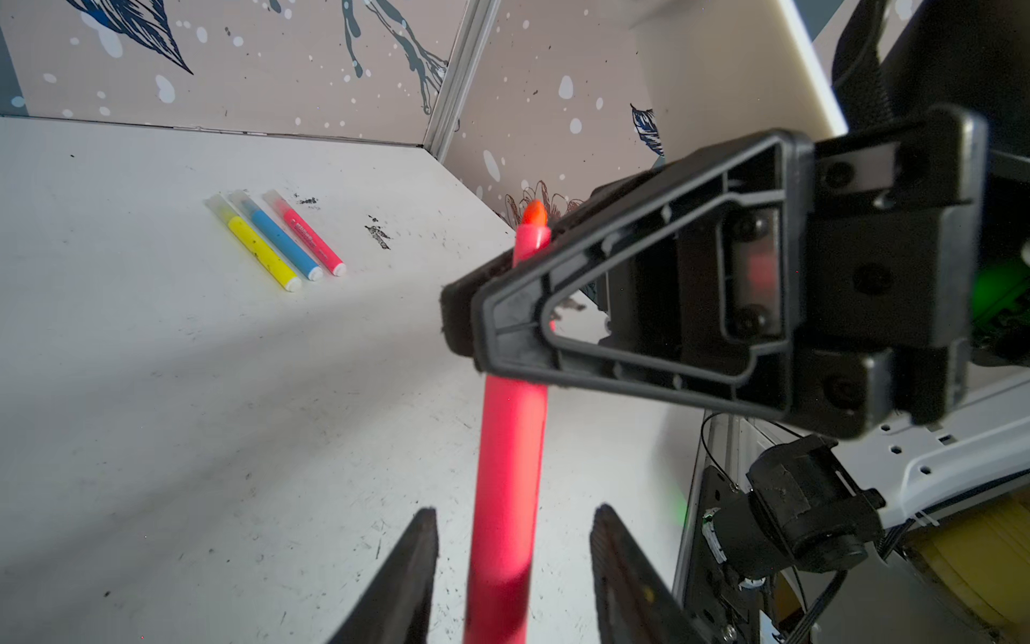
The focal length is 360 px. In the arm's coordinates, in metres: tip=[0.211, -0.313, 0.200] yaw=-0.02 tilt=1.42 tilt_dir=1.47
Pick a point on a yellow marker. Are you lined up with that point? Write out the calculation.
Yellow marker: at (220, 206)
Going straight down, the gripper lands at: (510, 523)
Gap right in the picture ≈ -0.243 m
Gap up in the picture ≈ 0.315 m
Picture right, in the arm's axes = (cos(yaw), sin(yaw)) = (cos(-0.02), sin(-0.02)) = (1.000, -0.020)
Picture up, in the arm's axes = (-sin(yaw), cos(yaw)) = (0.020, 1.000)
Move = gap right × picture right + gap up × picture up = -0.243 × (1.000, -0.020) + 0.315 × (0.020, 1.000) = (-0.237, 0.320) m
New position = tip + move = (0.211, -0.313) + (-0.237, 0.320) = (-0.026, 0.007) m
Length of the move = √((-0.237)² + 0.320²) = 0.398 m
Lined up (within 0.02 m)? 0.398 ≥ 0.02, so no
